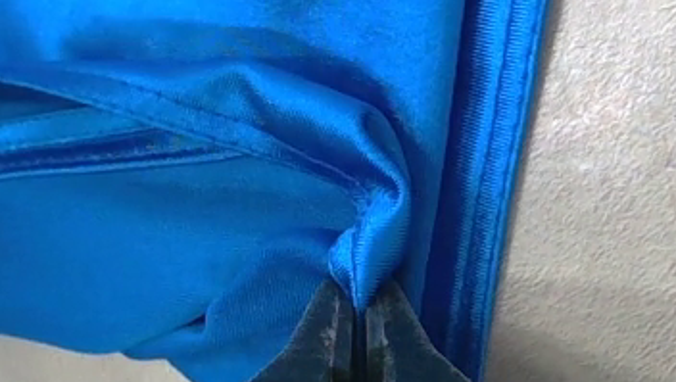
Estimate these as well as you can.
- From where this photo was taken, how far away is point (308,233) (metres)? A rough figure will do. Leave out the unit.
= 0.16
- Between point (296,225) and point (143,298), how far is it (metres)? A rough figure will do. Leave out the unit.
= 0.05
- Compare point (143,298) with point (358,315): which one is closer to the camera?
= point (358,315)
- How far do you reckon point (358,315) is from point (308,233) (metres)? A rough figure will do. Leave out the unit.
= 0.03
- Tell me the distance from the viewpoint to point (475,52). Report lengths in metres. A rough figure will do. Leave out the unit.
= 0.14
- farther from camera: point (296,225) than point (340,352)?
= yep
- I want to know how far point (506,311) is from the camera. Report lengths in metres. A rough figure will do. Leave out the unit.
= 0.14
